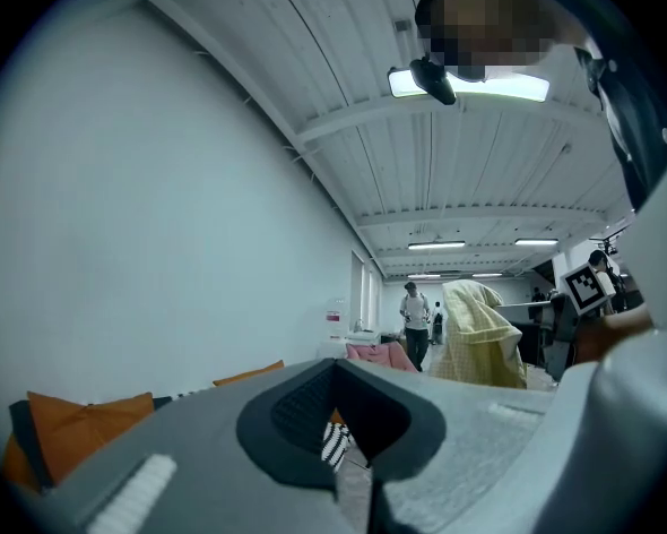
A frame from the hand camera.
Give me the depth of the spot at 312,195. 199.4 cm
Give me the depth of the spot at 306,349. 163.4 cm
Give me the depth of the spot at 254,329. 108.3 cm
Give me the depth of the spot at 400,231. 338.2 cm
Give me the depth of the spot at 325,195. 231.5 cm
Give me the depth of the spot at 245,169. 108.7 cm
